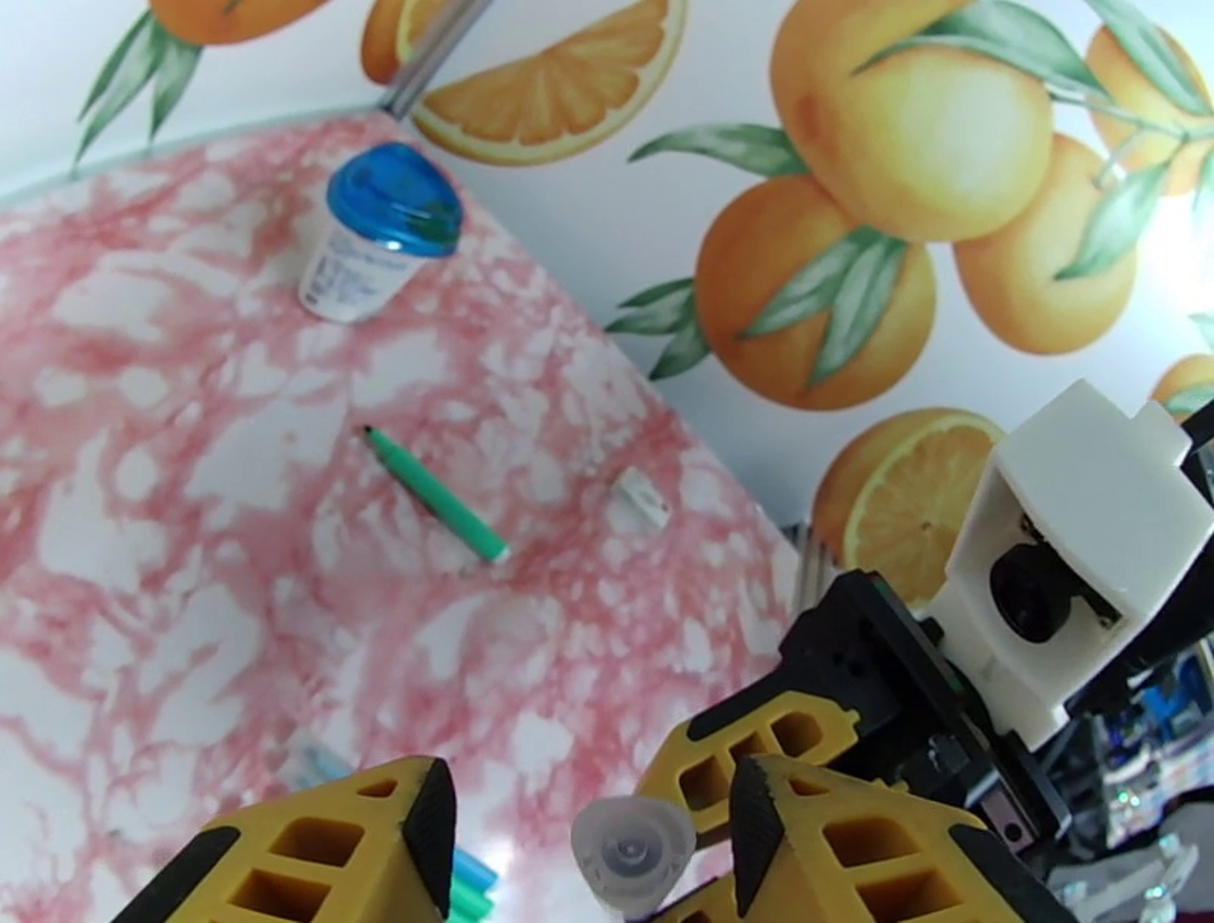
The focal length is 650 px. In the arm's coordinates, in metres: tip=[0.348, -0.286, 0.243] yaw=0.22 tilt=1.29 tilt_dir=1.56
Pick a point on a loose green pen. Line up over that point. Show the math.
Loose green pen: pixel (433, 495)
Spot straight below the gripper: (274, 847)
Gap right in the image ≈ 0.049 m
Gap up in the image ≈ 0.229 m
Image right, in the arm's axes = (cos(yaw), sin(yaw)) = (cos(0.22), sin(0.22)) = (0.976, 0.218)
Image up, in the arm's axes = (-sin(yaw), cos(yaw)) = (-0.218, 0.976)
Move = gap right · image right + gap up · image up = 0.049 · (0.976, 0.218) + 0.229 · (-0.218, 0.976) = (-0.002, 0.234) m
New position = tip + move = (0.348, -0.286) + (-0.002, 0.234) = (0.346, -0.052) m
Distance to move = √((-0.002)² + 0.234²) = 0.234 m
Lined up to begin with (within 0.02 m)? 0.234 ≥ 0.02, so no
